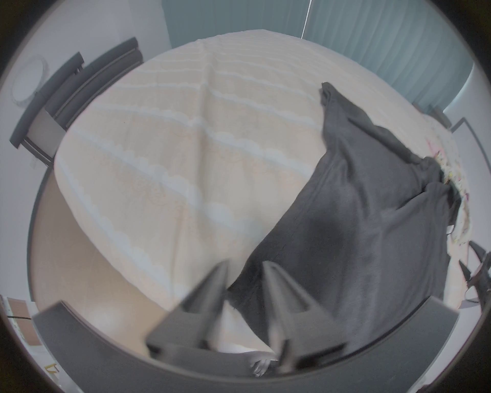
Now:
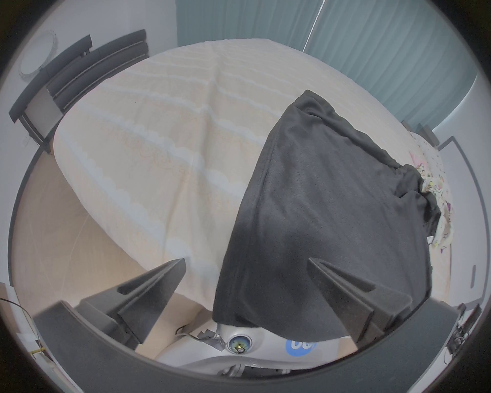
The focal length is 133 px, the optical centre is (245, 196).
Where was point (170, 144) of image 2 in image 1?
[162, 173]
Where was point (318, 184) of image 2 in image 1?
[341, 205]
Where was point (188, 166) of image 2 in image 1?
[185, 200]
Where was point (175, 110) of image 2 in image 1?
[165, 127]
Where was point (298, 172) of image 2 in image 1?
[317, 192]
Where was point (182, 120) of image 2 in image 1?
[173, 139]
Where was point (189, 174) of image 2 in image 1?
[187, 210]
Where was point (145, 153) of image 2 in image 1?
[137, 187]
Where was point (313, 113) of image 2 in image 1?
[326, 109]
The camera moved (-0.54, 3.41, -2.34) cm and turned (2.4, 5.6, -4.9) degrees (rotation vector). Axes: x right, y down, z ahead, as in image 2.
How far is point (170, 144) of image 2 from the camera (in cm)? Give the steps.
Match in image 1: (162, 173)
Lens distortion: too large to triangulate
Depth by eye ≈ 13.3 cm
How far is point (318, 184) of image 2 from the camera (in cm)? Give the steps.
Match in image 1: (341, 205)
Lens distortion: too large to triangulate
Depth by eye ≈ 14.2 cm
